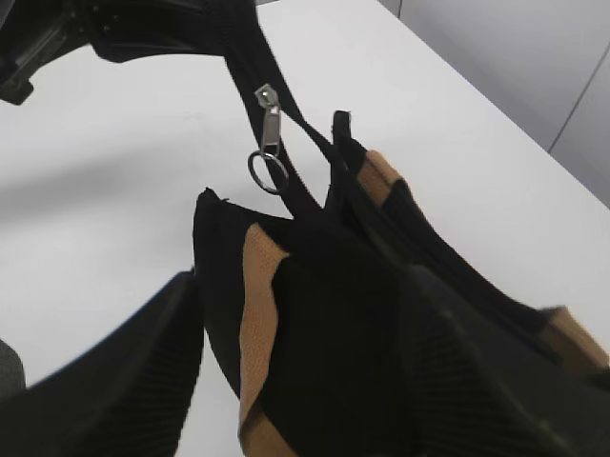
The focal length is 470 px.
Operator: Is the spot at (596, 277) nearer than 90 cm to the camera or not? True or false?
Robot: True.
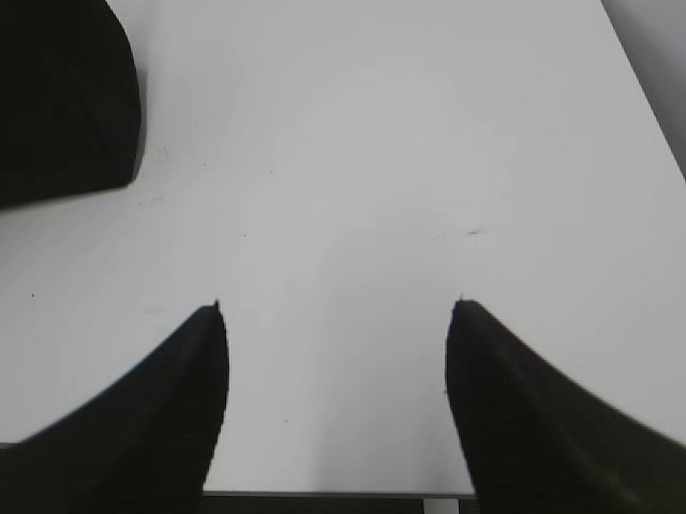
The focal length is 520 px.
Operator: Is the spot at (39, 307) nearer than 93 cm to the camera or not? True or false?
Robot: True.
